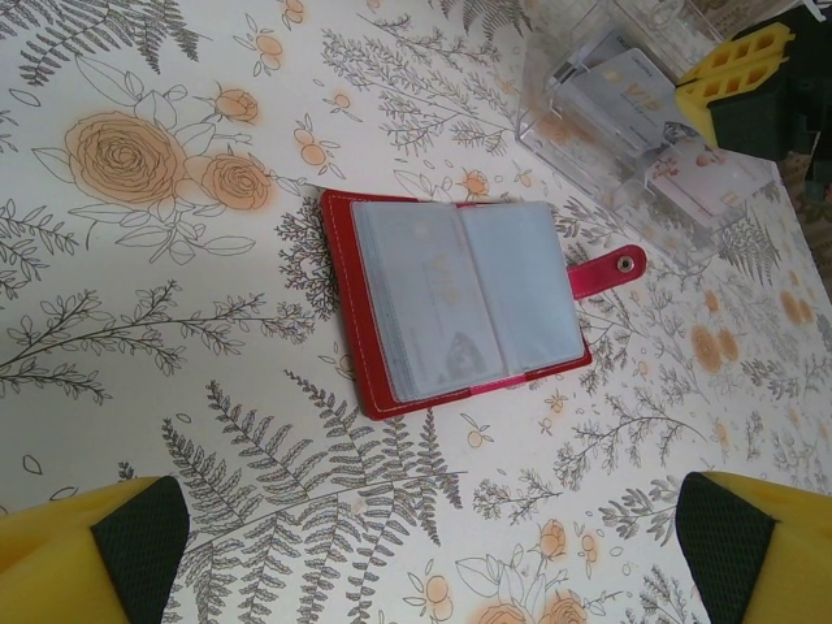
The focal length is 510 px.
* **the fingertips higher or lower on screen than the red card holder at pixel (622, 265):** lower
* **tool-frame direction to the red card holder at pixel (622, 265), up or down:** down
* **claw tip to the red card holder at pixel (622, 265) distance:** 25.5 cm
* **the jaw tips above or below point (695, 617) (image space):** above
